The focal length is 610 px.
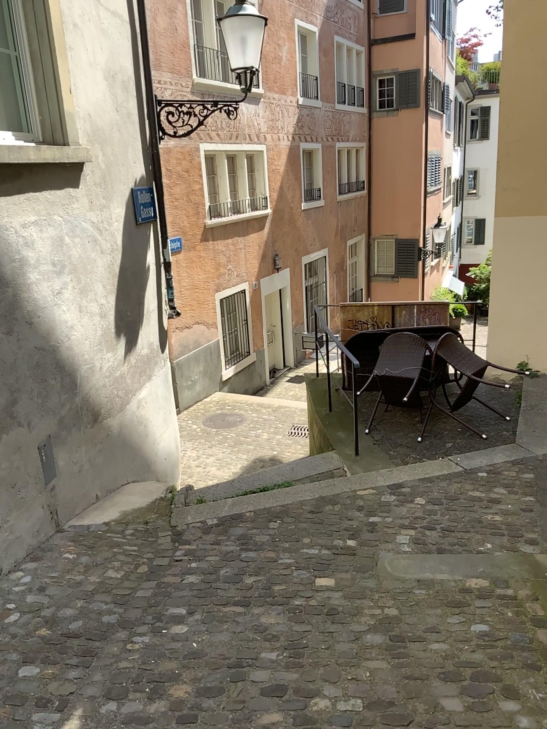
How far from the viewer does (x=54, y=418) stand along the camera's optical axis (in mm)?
3963

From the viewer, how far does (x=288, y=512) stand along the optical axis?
4.27m

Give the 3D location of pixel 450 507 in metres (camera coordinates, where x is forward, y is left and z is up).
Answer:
(4.12, -1.19, -0.98)

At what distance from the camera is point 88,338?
441 centimetres

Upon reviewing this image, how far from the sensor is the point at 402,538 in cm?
376

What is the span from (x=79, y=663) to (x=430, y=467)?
10.1 ft

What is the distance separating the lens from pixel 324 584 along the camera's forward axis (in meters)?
3.20

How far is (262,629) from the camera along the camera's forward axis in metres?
2.78

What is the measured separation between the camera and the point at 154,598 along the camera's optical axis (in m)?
3.14

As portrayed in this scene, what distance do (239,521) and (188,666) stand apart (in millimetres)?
1682

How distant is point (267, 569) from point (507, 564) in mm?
1305

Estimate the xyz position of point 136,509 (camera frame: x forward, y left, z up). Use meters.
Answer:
(4.44, 1.01, -1.08)

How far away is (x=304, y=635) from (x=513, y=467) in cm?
267

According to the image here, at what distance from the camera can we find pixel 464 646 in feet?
8.33

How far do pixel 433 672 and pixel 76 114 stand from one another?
394 centimetres

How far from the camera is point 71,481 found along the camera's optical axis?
164 inches

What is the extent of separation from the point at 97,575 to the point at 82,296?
6.32 ft

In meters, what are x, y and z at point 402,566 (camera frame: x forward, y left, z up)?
(3.35, -0.70, -1.13)
